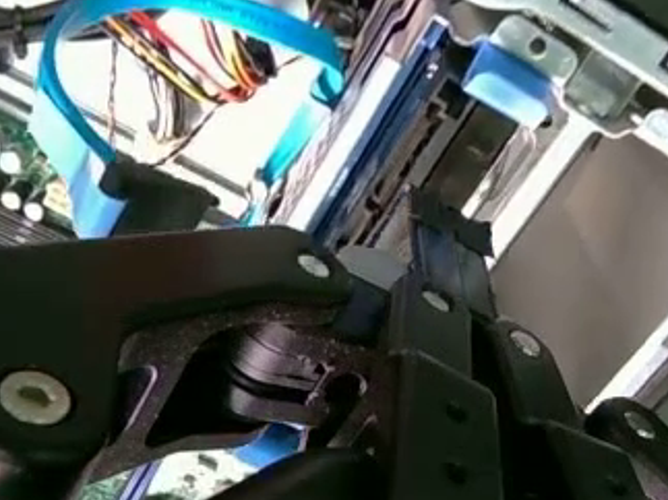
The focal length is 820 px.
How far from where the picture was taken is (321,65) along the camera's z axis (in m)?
0.229

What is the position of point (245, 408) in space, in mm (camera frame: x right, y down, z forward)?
(-12, 21, 110)

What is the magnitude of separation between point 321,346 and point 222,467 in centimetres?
30.1

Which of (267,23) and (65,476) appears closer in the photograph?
(65,476)

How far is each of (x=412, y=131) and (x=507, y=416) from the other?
0.079m

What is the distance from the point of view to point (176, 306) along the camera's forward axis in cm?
9.2

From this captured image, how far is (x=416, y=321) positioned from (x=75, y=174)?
57mm

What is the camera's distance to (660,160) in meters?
0.251

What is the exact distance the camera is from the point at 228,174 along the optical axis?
33.5 cm

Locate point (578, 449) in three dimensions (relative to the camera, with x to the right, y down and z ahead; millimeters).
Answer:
(29, 24, 95)

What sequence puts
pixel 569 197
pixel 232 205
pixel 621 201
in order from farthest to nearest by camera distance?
pixel 232 205 > pixel 569 197 > pixel 621 201

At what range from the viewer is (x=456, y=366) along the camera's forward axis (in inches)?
4.18

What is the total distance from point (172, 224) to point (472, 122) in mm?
74

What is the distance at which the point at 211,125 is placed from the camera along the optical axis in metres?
0.324

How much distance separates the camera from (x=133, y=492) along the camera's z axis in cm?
39.8

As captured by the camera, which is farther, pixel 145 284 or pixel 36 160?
pixel 36 160

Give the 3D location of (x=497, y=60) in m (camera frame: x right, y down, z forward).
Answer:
(0.031, -0.036, 0.157)

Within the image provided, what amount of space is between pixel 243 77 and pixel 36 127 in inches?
5.35

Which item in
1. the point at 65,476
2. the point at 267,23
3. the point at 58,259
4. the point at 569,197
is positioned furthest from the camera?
the point at 569,197

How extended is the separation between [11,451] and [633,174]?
0.783ft

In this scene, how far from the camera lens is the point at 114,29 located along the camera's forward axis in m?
0.242

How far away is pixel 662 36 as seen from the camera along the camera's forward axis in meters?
0.144

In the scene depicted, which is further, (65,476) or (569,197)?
(569,197)
